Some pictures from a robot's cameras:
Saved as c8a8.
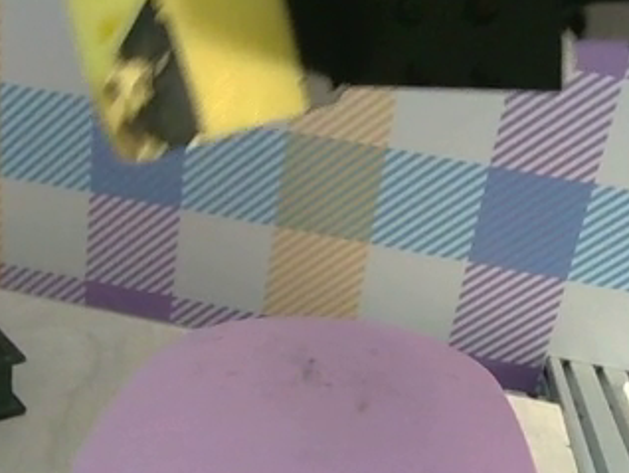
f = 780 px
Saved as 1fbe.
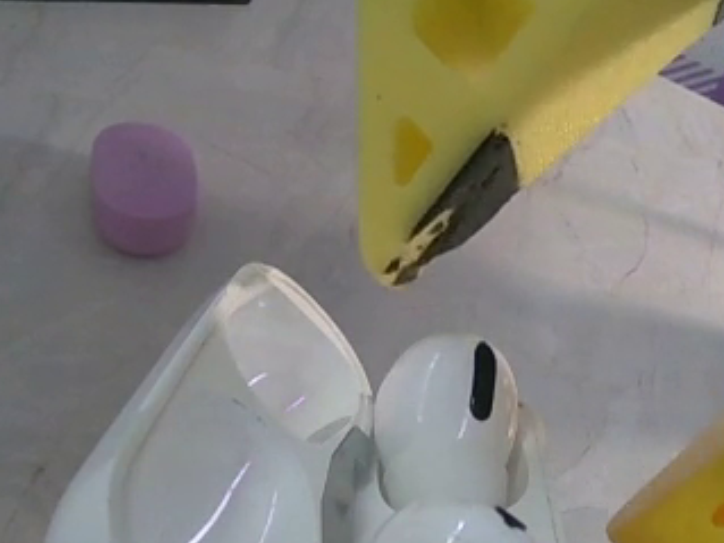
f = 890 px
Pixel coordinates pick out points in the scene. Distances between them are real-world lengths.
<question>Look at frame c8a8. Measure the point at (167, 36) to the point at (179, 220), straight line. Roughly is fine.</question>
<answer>Around 0.60 m, point to point.</answer>
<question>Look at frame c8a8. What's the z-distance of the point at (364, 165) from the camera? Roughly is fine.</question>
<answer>Maybe 0.68 m.</answer>
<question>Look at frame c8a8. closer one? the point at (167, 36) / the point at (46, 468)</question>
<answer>That's the point at (167, 36).</answer>
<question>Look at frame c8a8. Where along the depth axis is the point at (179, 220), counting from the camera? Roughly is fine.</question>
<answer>Approximately 0.72 m.</answer>
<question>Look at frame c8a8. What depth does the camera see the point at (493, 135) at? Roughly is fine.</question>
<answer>It's 0.65 m away.</answer>
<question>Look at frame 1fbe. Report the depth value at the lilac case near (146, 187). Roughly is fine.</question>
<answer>Looks like 0.36 m.</answer>
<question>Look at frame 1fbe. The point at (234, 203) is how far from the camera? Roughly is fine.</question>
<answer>About 0.41 m from the camera.</answer>
